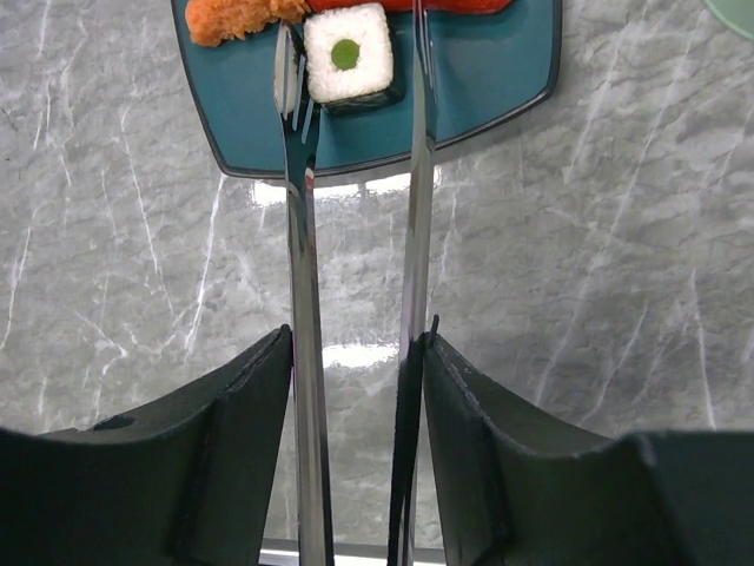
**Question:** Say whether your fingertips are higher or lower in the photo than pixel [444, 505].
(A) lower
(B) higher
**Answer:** (B)

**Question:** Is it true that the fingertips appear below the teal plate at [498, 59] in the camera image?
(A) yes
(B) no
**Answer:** (A)

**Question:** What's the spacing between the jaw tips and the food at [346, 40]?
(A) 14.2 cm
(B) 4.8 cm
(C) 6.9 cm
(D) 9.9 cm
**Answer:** (A)

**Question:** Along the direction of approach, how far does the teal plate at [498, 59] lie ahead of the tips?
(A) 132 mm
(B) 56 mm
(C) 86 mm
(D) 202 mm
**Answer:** (A)

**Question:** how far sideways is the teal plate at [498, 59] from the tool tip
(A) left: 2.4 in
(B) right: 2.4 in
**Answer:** (B)

